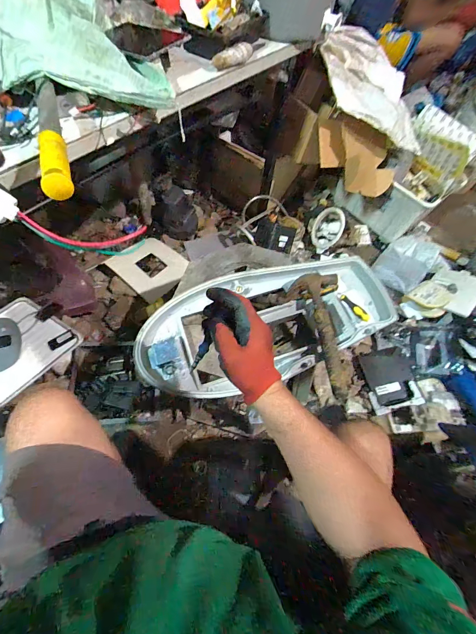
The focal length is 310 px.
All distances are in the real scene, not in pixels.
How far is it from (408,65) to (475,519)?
194.2 centimetres

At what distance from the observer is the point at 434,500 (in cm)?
85.7

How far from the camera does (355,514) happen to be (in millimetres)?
361

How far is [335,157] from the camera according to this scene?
1035mm

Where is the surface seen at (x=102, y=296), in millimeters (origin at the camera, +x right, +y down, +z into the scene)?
(-502, -76, 1136)

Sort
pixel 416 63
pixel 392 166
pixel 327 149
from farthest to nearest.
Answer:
pixel 416 63 → pixel 392 166 → pixel 327 149

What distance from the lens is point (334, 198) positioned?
1426 millimetres

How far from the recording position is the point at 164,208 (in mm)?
1260

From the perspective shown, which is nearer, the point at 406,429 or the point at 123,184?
the point at 406,429

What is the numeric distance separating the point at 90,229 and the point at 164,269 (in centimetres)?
39.6

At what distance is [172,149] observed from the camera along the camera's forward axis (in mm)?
1333

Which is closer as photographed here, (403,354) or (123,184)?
(403,354)

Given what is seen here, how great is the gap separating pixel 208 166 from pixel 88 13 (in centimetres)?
77.6

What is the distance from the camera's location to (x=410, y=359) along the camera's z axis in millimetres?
1037

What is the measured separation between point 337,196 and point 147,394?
46.60 inches

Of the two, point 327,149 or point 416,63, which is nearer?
point 327,149

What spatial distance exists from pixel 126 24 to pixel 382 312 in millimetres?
887

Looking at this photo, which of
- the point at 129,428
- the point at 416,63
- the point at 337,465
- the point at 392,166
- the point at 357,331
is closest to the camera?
the point at 337,465

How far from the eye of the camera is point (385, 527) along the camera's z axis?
35.4 cm

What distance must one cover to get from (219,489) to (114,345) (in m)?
0.554

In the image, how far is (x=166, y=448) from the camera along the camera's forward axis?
93.6 cm

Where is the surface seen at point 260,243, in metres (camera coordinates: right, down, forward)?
(0.082, -0.274, 1.135)

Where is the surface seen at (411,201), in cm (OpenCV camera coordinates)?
(66.5, -44.4, 117.4)
